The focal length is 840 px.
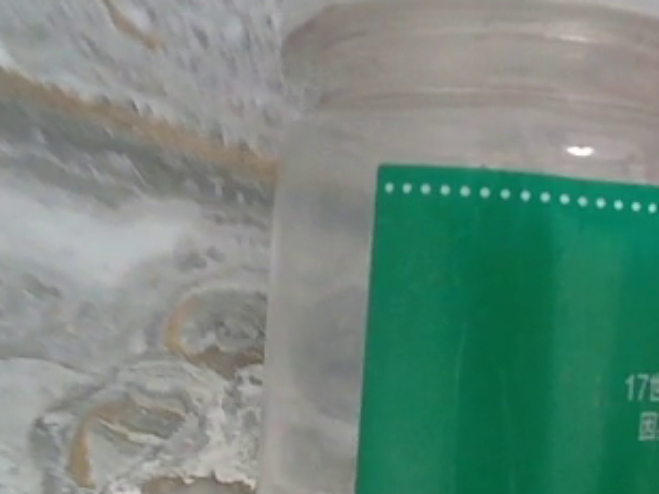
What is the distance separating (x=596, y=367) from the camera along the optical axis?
2.89 inches

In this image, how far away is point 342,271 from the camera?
8.3cm

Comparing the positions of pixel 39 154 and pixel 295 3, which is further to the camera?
pixel 39 154

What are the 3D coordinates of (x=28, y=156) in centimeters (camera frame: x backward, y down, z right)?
(-15.3, -1.5, -5.0)

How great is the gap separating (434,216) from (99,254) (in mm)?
90

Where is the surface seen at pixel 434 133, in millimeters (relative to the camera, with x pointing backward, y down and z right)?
(-79, -11, 10)

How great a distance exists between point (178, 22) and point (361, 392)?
0.318 feet

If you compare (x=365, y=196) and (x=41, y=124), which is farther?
(x=41, y=124)

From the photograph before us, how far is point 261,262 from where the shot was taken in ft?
0.501

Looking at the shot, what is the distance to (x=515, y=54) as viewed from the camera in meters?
0.077

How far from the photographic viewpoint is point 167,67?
0.510 feet

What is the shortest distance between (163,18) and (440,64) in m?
0.089

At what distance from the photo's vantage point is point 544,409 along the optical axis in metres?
0.073

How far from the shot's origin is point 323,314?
85 mm

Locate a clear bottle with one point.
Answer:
[508, 450]

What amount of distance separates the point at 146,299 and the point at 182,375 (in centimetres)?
1.5

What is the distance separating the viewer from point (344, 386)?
8.2 cm
